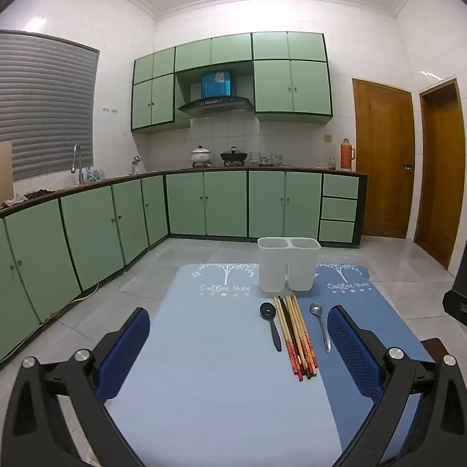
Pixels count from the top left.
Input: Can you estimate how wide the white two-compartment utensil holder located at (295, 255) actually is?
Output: Around 14.2 cm.
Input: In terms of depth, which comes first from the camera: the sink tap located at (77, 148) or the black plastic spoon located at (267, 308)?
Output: The black plastic spoon.
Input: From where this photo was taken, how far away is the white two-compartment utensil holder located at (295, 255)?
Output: Around 50.7 cm.
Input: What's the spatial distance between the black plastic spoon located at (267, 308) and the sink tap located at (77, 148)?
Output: Around 199.9 cm.
